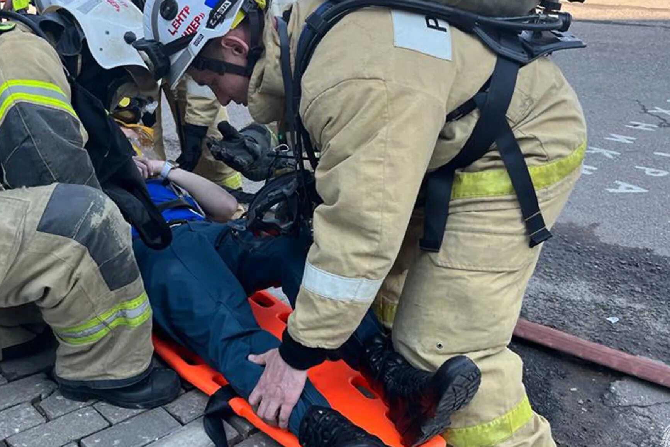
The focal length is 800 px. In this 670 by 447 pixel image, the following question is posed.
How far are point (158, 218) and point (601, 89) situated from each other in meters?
5.52

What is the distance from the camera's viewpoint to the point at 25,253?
2395mm

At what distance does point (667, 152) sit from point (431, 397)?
4.07 meters

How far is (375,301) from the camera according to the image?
282 centimetres

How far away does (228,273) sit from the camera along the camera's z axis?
9.38ft

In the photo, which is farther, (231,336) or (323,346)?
(231,336)

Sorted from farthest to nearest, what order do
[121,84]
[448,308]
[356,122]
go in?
[121,84]
[448,308]
[356,122]

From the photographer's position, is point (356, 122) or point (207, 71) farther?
point (207, 71)

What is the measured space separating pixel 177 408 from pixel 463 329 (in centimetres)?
99

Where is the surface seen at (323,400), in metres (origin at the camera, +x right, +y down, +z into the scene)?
(-0.04, 0.53, 2.40)

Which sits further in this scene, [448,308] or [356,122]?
[448,308]

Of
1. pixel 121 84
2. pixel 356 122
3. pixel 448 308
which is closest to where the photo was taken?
pixel 356 122

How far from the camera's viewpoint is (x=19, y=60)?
2.42 m

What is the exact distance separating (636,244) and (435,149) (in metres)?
2.38

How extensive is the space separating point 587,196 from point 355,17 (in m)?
3.17

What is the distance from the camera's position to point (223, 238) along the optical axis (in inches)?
119

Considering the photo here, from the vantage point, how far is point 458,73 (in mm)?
2103

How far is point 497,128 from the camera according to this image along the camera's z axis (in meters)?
2.21

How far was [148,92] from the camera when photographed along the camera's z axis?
2.98 metres

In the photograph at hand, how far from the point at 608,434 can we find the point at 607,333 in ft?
2.34

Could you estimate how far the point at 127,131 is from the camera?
3744mm

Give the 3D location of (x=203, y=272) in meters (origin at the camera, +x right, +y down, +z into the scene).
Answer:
(-0.47, 0.17, 2.81)

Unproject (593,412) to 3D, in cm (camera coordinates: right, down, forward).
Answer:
(92, 67, 286)
